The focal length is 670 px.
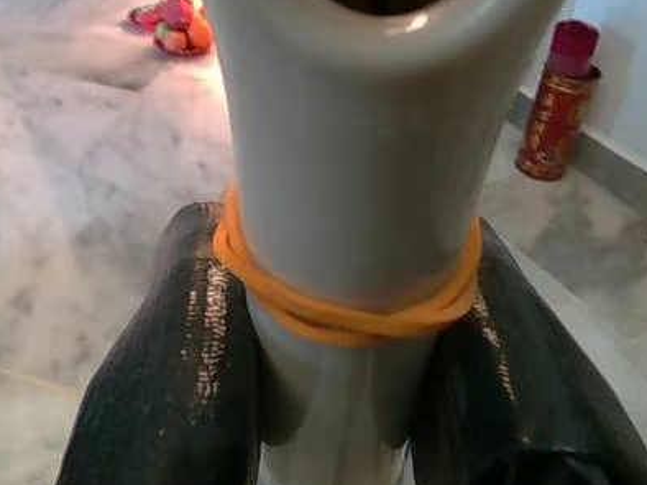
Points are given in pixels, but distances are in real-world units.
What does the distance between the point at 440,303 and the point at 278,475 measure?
0.04 meters

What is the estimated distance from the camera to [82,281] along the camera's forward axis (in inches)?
43.12

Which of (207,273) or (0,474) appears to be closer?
(207,273)

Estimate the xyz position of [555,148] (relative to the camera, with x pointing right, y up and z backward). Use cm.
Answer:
(45.7, 18.6, -134.7)

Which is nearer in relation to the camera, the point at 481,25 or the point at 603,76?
the point at 481,25

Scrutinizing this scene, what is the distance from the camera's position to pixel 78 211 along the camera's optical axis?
122.1 centimetres

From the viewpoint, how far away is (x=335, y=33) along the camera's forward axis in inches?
2.68

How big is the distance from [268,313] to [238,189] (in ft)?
0.04

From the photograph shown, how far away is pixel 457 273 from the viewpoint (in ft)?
0.22

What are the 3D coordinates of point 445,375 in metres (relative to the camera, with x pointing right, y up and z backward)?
(0.013, -0.014, -0.072)

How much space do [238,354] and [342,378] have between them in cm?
1.1

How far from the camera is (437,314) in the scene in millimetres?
65

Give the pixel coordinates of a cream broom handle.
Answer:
(355,209)

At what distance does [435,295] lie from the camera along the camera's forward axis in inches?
2.55

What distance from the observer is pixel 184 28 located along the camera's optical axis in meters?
1.65

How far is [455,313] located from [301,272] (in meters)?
0.02

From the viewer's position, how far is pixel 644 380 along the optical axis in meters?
1.04

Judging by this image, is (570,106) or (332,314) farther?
(570,106)
